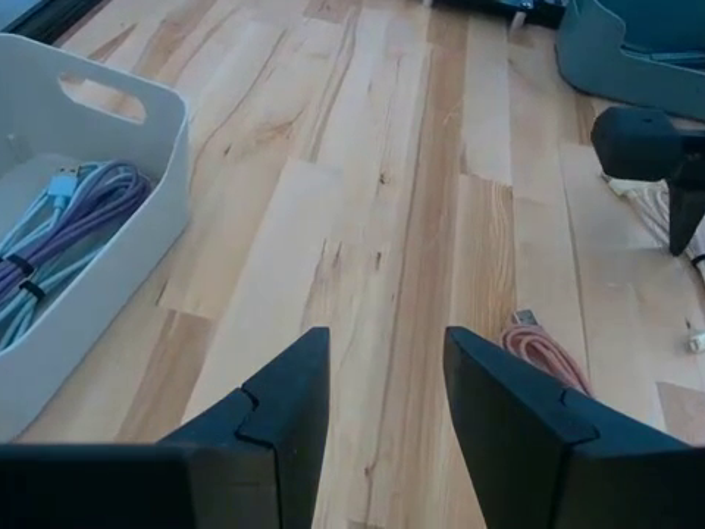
how far away is pixel 513,385 from the camera in this shot
No need to be exact. Don't use digits.
eight centimetres
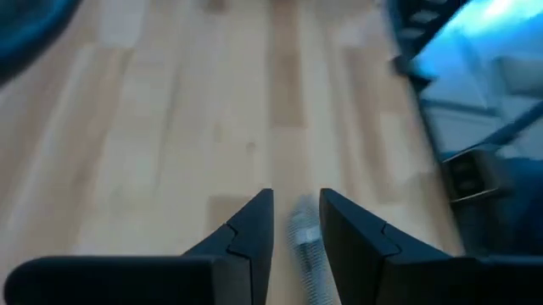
how far away is pixel 127,25 from the camera in this shot
No need to be exact. Don't use digits.
twenty-nine centimetres
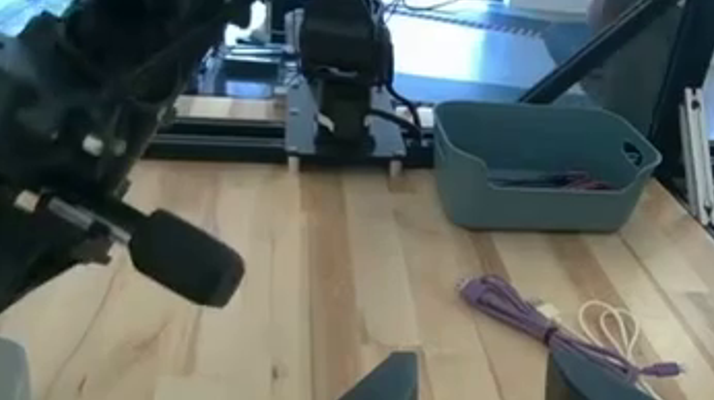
how far away is pixel 294,260 from the camera in this shot
No need to be exact. Don't use digits.
fifty-six centimetres
